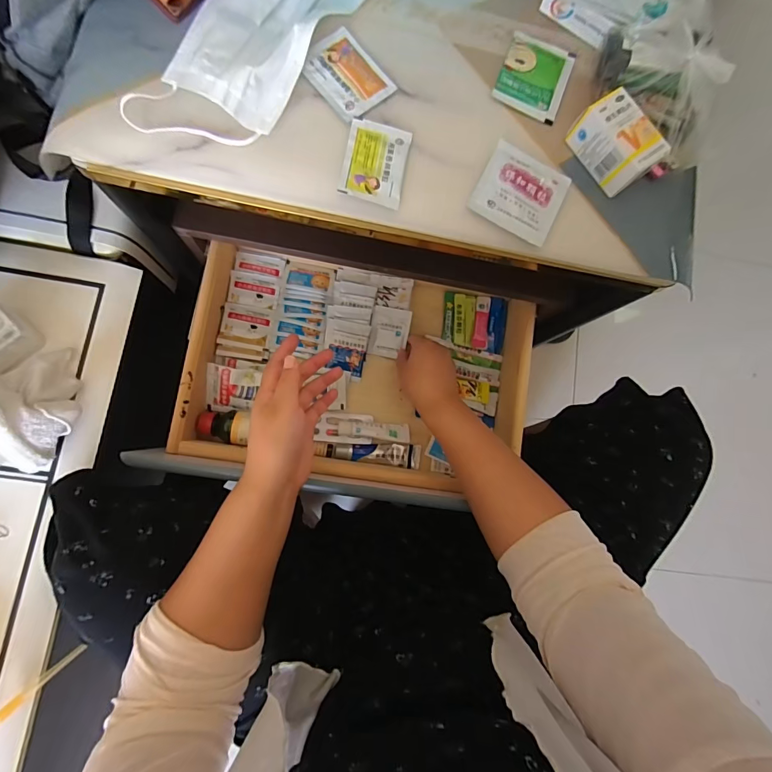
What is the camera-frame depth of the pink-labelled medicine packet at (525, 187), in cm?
32.1
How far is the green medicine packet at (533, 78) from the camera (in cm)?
34.0
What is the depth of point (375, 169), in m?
0.31
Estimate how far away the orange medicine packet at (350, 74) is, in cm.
31.8
